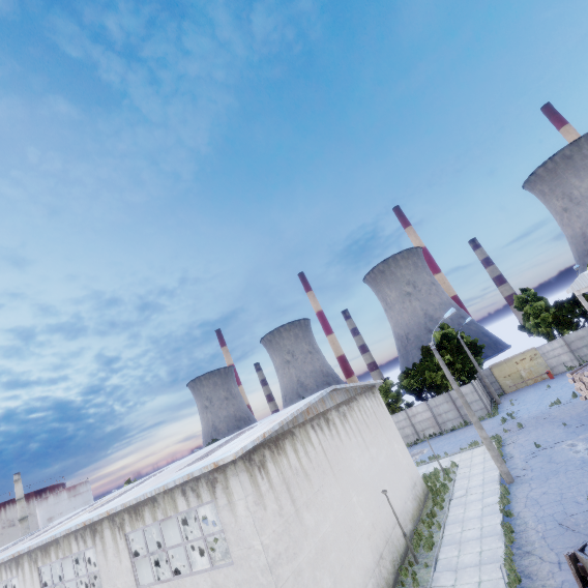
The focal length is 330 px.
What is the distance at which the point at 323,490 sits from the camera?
14.0m

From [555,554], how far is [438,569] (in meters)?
4.71

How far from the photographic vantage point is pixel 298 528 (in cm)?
1181

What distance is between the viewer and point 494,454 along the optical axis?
62.9 ft

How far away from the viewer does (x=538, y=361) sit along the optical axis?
40218mm

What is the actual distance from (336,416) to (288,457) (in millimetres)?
5441

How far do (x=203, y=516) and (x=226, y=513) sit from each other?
53754 millimetres

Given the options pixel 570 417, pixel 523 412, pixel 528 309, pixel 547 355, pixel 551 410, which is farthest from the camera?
pixel 528 309

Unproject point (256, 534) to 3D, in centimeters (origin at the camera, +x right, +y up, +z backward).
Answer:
(-119, -772, -1041)

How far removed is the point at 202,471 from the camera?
11253 mm

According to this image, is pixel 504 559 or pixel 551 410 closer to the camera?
pixel 504 559

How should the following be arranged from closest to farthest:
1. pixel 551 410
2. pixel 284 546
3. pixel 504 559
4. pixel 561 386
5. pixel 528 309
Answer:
pixel 284 546 < pixel 504 559 < pixel 551 410 < pixel 561 386 < pixel 528 309

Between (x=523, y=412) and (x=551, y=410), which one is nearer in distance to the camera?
(x=551, y=410)

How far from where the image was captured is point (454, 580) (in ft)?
42.7

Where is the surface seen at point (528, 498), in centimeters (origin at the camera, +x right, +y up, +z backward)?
(1190, -1041, -1632)

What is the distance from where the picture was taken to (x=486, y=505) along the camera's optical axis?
17.5 meters

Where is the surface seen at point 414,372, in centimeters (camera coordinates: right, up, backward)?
(1639, -1074, -4431)

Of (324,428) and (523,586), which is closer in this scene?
(523,586)

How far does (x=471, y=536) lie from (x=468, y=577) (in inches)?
116

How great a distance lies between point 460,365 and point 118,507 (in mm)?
38133

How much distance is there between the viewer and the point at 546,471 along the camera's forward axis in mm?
18132

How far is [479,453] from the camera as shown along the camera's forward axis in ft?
83.5

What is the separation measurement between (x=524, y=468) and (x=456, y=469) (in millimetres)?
5528
